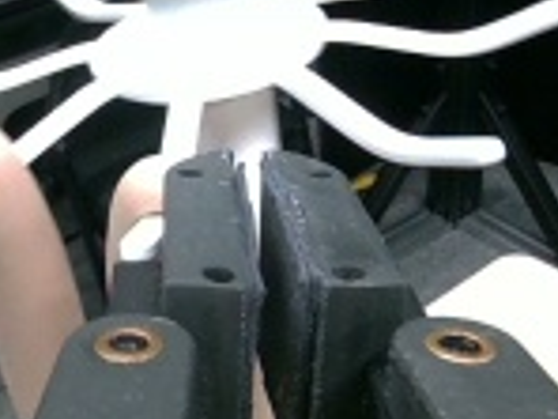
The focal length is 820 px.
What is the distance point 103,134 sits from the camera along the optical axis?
133.4cm

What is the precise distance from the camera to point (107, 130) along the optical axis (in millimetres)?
1342

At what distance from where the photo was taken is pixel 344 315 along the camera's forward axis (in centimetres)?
8.4

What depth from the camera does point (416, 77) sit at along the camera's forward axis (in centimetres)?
166.2

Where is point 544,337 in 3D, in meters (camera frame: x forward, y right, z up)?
(0.649, 0.201, -0.098)

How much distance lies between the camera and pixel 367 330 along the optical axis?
8.5 centimetres

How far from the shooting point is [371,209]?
1.67 m

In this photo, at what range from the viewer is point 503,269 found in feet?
2.34

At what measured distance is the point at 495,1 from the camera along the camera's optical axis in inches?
58.35

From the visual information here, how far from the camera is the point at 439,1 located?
5.041 feet
